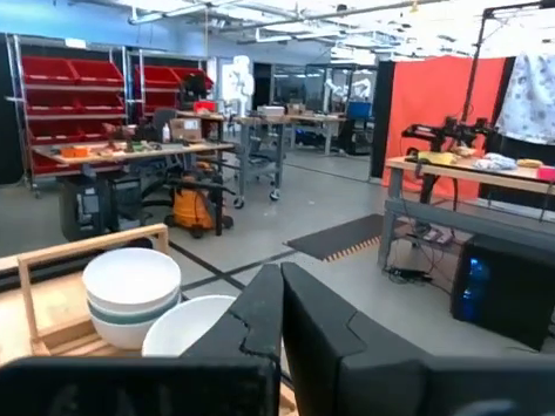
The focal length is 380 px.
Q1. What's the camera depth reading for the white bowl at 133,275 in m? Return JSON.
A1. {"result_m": 0.624}

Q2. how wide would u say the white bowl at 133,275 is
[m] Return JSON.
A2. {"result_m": 0.147}

